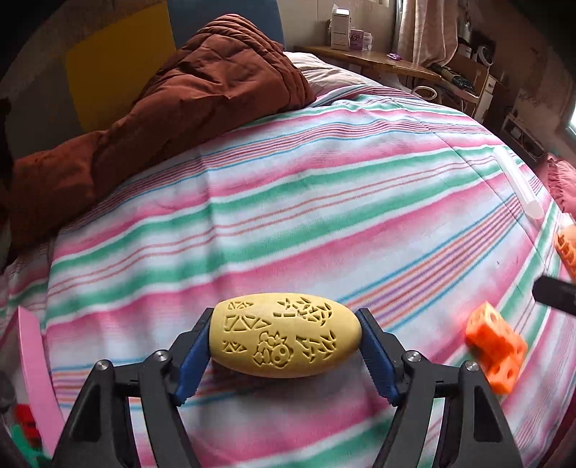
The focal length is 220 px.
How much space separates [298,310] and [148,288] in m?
0.11

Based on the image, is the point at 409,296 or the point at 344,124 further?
the point at 344,124

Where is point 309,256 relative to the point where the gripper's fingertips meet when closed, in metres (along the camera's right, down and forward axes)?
(0.015, -0.032, 0.013)

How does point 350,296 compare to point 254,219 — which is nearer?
point 350,296

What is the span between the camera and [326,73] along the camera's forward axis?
1.073 ft

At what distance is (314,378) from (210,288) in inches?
3.20

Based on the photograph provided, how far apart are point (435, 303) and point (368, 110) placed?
0.944 ft

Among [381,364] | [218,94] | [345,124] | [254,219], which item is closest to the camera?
[381,364]

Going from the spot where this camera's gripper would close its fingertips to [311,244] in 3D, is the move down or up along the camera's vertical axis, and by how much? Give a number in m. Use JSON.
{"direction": "up", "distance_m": 0.040}

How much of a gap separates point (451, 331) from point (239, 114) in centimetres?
29.2

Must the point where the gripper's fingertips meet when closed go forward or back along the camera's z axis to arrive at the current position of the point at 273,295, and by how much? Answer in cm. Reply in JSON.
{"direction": "back", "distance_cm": 2.9}

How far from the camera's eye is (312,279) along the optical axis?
5.32 inches

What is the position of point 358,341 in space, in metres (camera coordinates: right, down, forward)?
(0.033, 0.041, 0.091)

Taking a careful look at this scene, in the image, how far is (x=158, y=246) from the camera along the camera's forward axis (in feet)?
0.48

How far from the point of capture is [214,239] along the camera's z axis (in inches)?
5.87

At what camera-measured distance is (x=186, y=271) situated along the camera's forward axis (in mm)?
137

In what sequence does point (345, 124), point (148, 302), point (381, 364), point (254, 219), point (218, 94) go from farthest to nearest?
1. point (345, 124)
2. point (218, 94)
3. point (254, 219)
4. point (148, 302)
5. point (381, 364)

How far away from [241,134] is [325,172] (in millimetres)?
117

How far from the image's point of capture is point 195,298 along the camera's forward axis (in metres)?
0.13

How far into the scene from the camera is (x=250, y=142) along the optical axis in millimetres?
214

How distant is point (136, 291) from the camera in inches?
5.03

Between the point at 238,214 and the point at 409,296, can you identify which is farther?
the point at 238,214

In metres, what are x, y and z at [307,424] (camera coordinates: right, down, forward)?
(0.011, 0.090, 0.088)

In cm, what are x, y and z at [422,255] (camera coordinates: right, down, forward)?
(10.2, 0.3, 14.3)

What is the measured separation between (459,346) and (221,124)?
0.993 feet

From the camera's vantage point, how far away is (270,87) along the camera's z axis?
0.23 m

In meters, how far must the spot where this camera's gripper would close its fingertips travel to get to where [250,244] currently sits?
0.05
